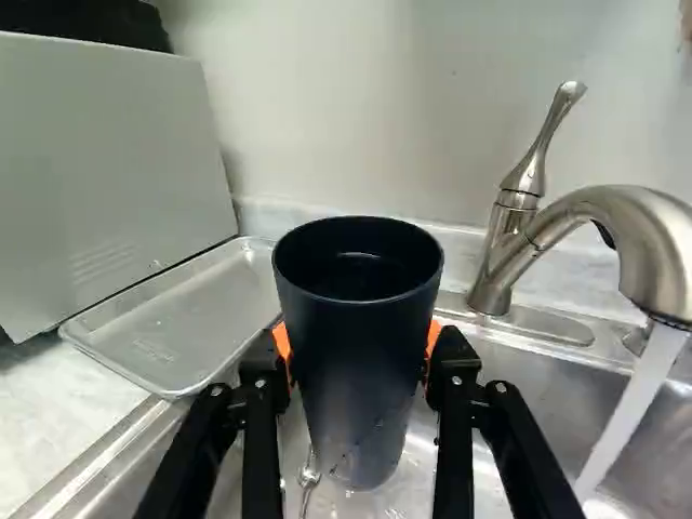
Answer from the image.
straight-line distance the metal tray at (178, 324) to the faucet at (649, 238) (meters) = 0.454
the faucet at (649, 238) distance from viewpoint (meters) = 0.126
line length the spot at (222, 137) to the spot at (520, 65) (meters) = 0.521
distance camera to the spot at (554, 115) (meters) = 0.246
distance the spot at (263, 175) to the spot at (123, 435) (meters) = 0.458
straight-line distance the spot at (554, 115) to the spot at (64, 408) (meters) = 0.553
